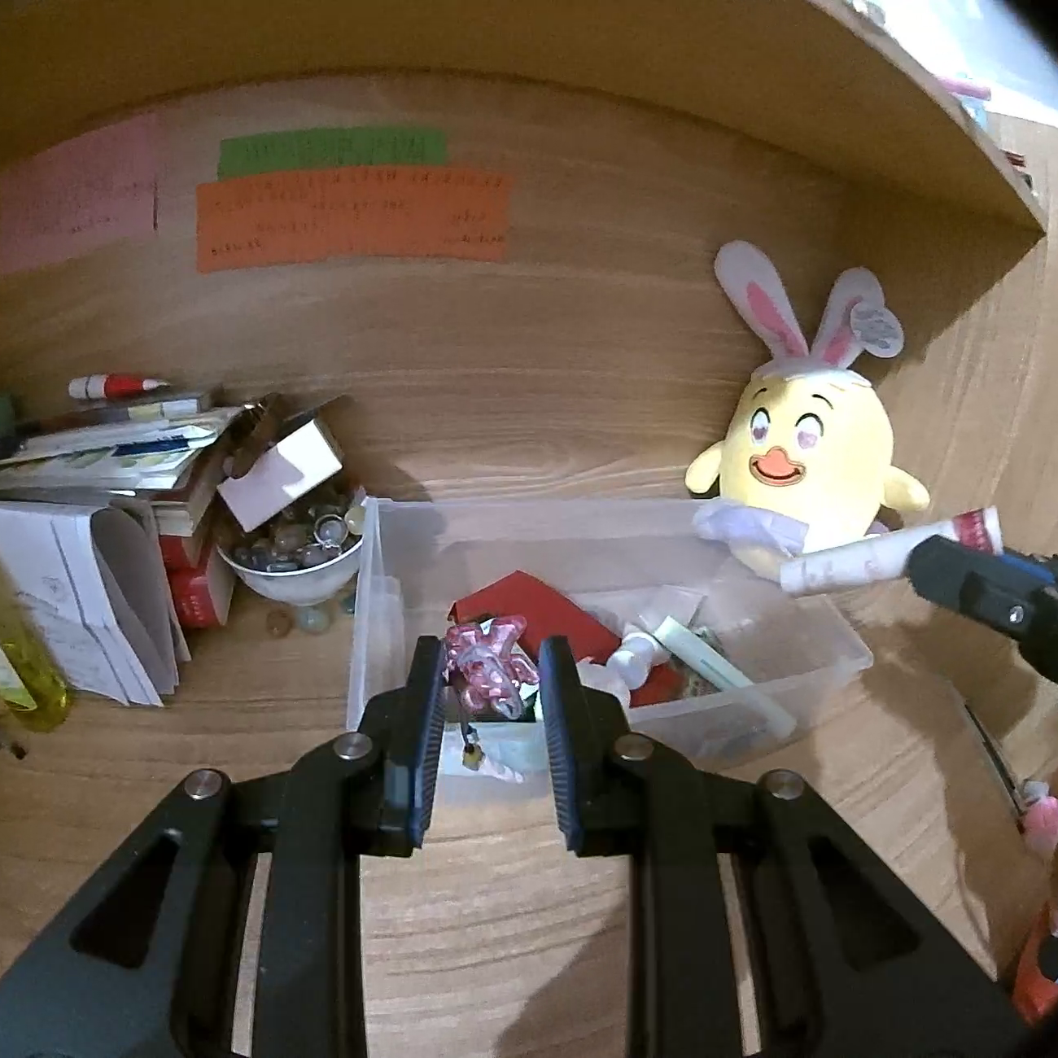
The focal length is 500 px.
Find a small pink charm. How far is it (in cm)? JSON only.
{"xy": [484, 652], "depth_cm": 23.1}
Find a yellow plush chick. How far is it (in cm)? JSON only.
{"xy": [805, 449], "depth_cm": 30.6}
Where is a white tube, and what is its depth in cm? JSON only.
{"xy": [868, 560], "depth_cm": 12.8}
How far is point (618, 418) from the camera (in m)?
0.394
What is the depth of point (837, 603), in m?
0.352
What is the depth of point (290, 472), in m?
0.272
